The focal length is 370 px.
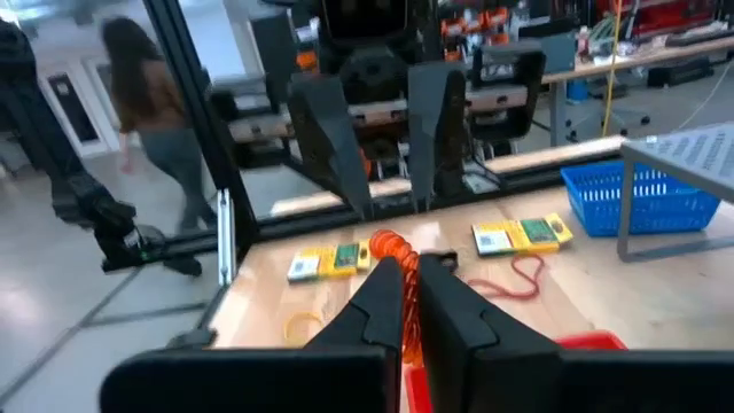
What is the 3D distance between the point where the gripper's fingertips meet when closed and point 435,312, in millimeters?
34

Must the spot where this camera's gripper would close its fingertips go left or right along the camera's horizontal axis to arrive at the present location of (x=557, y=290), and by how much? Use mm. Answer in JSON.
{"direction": "right", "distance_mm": 193}

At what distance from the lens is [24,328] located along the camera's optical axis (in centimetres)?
218.8

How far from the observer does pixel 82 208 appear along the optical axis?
1.929 feet

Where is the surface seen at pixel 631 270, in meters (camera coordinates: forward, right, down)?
(0.403, 0.288, 0.069)

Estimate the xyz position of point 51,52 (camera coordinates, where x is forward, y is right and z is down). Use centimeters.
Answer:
(407.2, -352.8, -172.4)

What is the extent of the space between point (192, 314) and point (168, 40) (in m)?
1.785

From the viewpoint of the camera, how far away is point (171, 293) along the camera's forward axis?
7.293ft

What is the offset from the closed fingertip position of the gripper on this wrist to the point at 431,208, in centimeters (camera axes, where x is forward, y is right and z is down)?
(52.6, 9.7, -1.8)

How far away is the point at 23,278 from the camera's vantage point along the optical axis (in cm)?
286.3

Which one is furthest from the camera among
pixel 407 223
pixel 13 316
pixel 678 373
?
pixel 13 316

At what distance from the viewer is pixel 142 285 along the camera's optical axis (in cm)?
239.2

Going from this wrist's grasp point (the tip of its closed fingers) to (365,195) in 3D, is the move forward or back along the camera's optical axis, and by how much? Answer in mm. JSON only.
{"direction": "forward", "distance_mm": 53}

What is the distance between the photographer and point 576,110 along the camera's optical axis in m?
3.532

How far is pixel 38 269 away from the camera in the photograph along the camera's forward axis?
2.973 m

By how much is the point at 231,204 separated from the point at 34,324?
2.494m

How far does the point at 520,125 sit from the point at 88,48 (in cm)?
529.7

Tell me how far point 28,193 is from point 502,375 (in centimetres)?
645.6

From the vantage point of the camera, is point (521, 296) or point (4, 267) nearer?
point (521, 296)

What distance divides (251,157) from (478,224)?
0.414m

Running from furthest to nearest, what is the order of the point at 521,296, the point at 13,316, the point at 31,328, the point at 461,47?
1. the point at 13,316
2. the point at 31,328
3. the point at 461,47
4. the point at 521,296

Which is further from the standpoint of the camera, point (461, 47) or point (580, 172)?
point (461, 47)

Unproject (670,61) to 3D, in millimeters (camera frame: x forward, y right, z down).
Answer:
(1903, 1564, -759)

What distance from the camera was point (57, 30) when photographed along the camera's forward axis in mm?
3994

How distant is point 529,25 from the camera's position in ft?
6.190

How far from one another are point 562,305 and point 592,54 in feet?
7.293

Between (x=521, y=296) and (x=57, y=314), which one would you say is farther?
(x=57, y=314)
